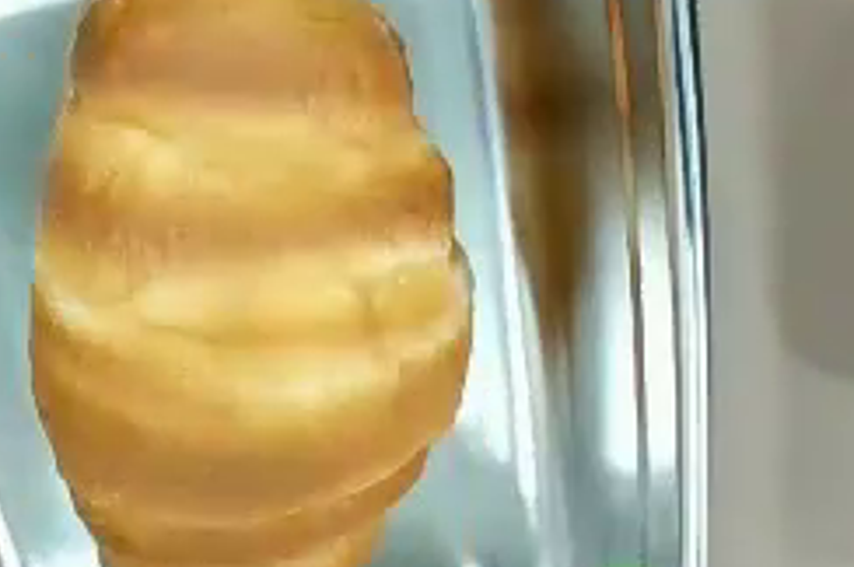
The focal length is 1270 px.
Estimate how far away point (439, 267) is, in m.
0.178
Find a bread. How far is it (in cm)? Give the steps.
Location: (246, 271)
Edge pixels: (36, 274), (467, 274)
Span in the image = 467 - 36 = 431 px
True span ≈ 6.1 cm
Depth = focal length · true span / span in the image = 1270 · 6.1 / 431 = 18.0 cm
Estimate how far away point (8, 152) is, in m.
0.202
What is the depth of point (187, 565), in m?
0.188
